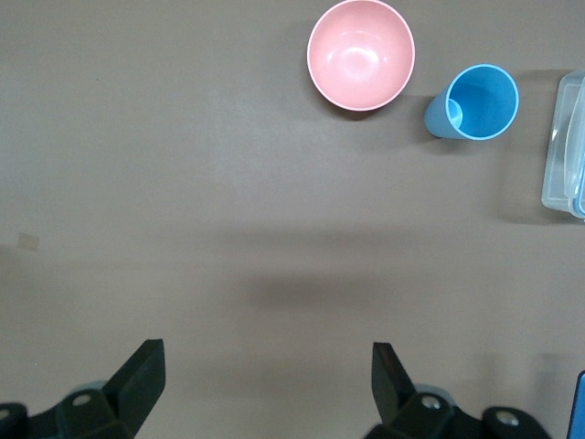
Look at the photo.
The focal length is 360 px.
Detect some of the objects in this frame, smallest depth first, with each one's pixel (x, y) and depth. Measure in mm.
- blue plastic cup: [482, 101]; 446 mm
- pink bowl: [361, 53]; 472 mm

